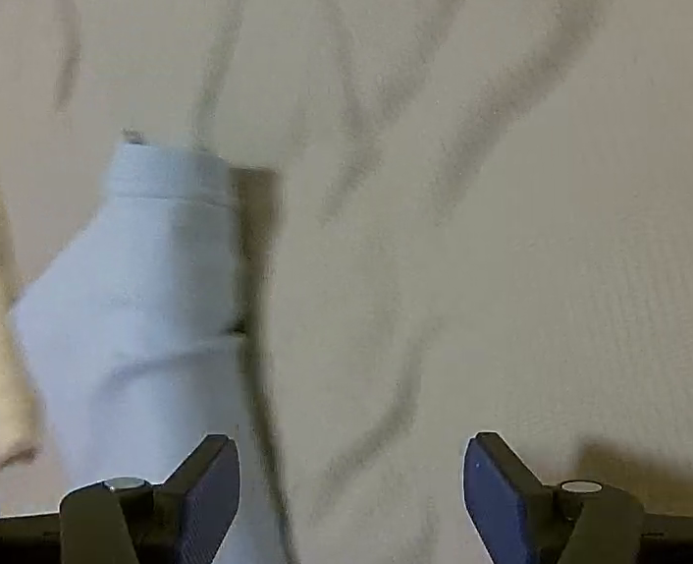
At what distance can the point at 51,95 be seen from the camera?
20.78 inches

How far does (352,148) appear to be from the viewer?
0.26 meters

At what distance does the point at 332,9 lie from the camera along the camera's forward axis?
25.7cm

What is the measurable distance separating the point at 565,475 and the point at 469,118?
0.11 m

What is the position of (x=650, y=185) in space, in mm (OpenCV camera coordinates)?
(74, -24, 168)

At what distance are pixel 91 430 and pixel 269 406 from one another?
11.9 cm

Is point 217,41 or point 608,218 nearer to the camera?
point 608,218

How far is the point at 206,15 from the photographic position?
329mm

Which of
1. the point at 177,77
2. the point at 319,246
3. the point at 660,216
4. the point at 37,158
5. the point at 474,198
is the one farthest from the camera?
the point at 37,158

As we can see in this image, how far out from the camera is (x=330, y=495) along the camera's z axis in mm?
290

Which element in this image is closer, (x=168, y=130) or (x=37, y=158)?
(x=168, y=130)

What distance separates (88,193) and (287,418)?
26.0 centimetres

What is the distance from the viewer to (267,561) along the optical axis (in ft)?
1.00

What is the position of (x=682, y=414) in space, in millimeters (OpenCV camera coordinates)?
(83, 32, 167)

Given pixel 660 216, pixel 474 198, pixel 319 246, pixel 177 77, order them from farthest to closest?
1. pixel 177 77
2. pixel 319 246
3. pixel 474 198
4. pixel 660 216

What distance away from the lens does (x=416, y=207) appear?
0.24 meters

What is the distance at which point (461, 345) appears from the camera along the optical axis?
227 mm

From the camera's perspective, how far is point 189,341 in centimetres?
30.4

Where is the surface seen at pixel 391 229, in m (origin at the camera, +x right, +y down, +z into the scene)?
(0.015, -0.018, 0.247)

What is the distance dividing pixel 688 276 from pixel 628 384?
0.03 metres

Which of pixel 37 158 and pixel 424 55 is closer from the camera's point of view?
pixel 424 55

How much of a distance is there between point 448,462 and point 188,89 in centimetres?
22.2

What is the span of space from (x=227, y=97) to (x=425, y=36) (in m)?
0.13
